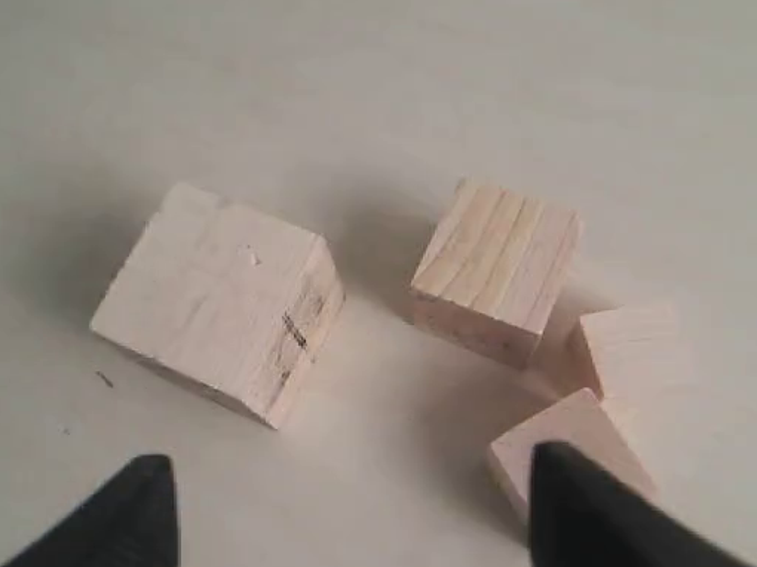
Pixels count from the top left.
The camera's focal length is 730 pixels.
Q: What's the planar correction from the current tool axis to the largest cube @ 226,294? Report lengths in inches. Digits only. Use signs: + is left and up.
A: (1.9, -1.4)
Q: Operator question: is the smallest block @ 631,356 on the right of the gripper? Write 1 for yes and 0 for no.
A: 1
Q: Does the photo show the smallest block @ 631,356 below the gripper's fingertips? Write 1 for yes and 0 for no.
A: 0
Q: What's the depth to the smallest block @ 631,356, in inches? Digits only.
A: 12.7
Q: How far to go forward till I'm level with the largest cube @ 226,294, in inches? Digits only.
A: 7.8
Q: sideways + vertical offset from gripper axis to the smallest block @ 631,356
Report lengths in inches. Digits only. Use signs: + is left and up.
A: (-5.0, -2.5)
